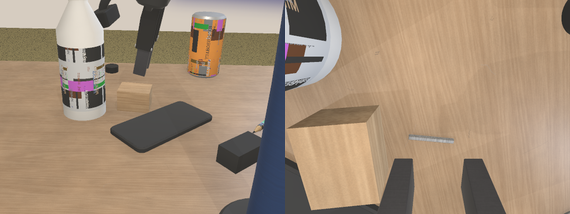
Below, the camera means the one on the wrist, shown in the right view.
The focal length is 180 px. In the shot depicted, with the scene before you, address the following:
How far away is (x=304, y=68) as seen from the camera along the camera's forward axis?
0.267 ft

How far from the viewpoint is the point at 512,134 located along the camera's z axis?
0.440 feet

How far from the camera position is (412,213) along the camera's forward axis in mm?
148

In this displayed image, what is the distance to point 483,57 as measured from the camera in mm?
117

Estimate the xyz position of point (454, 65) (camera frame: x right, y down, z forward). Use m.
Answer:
(0.018, -0.028, 0.117)

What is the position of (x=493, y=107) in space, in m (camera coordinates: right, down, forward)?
(0.048, 0.000, 0.127)

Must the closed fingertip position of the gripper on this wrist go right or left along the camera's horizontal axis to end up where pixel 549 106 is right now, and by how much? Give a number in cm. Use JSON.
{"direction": "right", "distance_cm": 8.5}

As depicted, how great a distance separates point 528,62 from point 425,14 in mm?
76

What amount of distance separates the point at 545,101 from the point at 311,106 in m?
0.165

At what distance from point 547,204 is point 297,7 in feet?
0.717

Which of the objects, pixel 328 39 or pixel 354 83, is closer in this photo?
pixel 328 39

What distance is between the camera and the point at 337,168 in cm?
9.5

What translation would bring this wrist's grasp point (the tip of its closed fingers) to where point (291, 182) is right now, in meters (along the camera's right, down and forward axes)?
(-0.101, 0.020, 0.037)

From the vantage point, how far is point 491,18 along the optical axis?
111 mm

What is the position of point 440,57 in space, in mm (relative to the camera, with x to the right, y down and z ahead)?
(9, -33, 115)

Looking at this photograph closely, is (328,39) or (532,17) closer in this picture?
(328,39)

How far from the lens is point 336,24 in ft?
0.335

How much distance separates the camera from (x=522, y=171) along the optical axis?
5.66 inches

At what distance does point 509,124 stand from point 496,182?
2.04 inches

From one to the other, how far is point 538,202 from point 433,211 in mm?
93

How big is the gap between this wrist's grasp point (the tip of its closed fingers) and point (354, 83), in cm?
7.8

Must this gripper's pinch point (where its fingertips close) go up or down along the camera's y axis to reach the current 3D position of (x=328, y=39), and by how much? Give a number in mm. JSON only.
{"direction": "up", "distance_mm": 69}

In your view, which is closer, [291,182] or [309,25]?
[309,25]

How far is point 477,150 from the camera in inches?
5.35

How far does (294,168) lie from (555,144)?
196 mm
